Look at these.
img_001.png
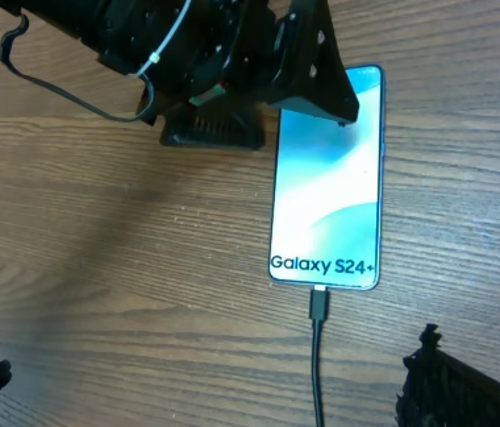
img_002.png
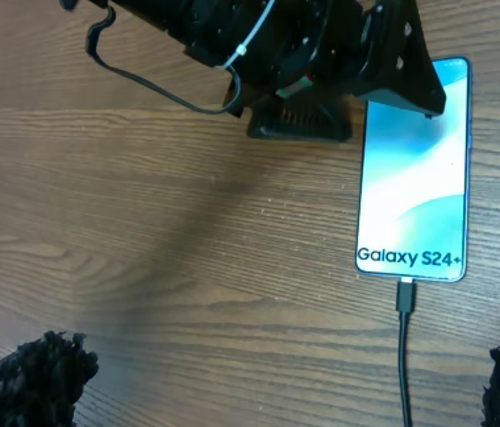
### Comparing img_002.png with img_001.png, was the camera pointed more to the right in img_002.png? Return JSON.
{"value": "no"}

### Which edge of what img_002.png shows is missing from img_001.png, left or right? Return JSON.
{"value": "left"}

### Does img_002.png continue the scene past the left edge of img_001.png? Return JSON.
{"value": "yes"}

